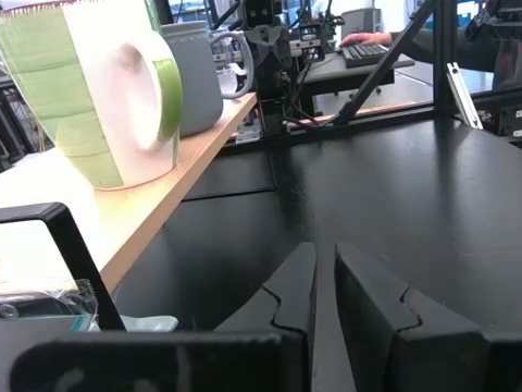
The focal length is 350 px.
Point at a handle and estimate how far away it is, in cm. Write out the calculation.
Location: (149, 48)
Opposite edges: (145, 33), (164, 144)
Size in the image = √((164 - 145)² + (144 - 33)²) = 113 px
Real size ≈ 5.6 cm
Depth = focal length · real size / size in the image = 350 · 5.6 / 113 = 17.3 cm
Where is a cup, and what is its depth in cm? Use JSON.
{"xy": [88, 59], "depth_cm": 16.9}
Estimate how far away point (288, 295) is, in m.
0.071
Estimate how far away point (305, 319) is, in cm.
6.3
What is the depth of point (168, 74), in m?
0.173
